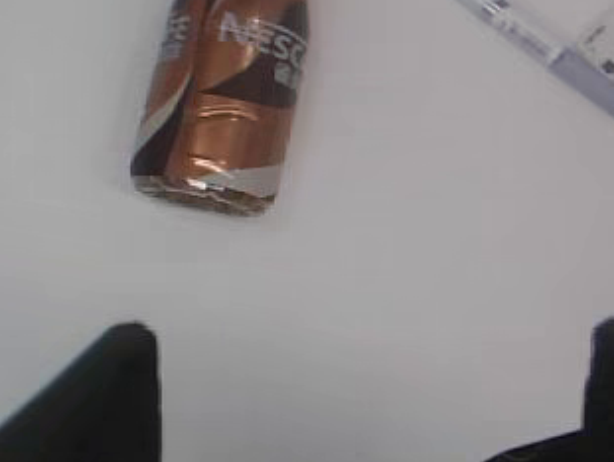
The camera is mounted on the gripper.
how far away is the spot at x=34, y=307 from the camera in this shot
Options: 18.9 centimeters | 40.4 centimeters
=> 40.4 centimeters
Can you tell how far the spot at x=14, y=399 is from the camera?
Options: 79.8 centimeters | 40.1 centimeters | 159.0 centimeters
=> 40.1 centimeters
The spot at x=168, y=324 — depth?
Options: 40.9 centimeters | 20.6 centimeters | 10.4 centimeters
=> 40.9 centimeters
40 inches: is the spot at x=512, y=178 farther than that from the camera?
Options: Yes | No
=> No
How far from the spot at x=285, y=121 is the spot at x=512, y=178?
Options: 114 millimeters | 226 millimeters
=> 114 millimeters
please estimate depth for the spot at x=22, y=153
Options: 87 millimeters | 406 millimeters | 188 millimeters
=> 406 millimeters
